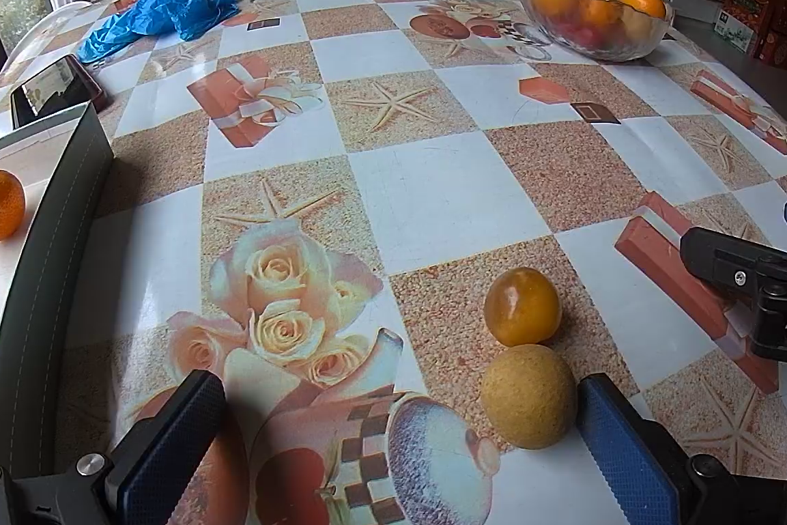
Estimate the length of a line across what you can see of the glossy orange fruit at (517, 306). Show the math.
Physical size ≈ 2.2 cm
Opposite edges: (483, 311), (560, 301)
Apparent size = √((560 − 483)² + (311 − 301)²) = 78 px
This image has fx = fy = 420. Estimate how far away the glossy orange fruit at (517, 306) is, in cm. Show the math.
Distance from the camera = focal length × physical size / apparent size = 420 × 2.2 / 78 = 11.8 cm
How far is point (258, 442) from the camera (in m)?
0.104
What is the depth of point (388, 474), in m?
0.100
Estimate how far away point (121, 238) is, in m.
0.148
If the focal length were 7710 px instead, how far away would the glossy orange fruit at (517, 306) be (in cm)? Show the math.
Distance from the camera = focal length × physical size / apparent size = 7710 × 2.2 / 78 = 217.5 cm
